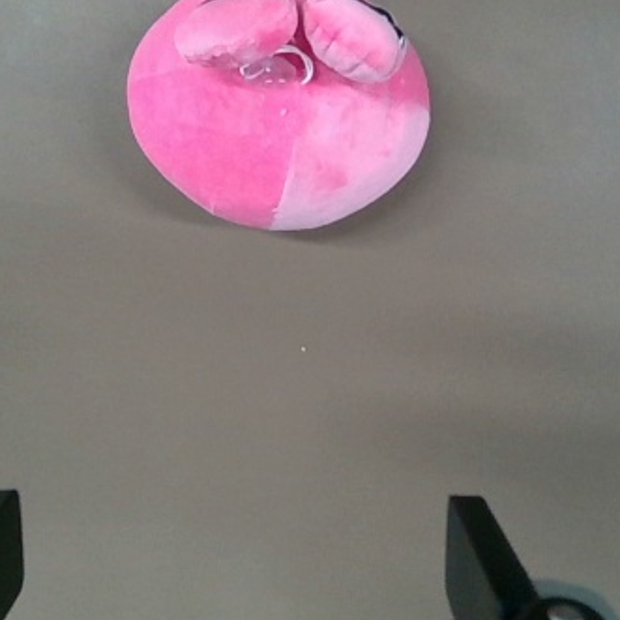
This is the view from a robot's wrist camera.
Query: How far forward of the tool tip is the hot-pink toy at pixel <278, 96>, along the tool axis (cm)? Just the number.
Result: 24.9
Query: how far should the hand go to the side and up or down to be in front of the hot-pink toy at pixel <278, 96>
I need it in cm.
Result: right 0.7, up 11.6
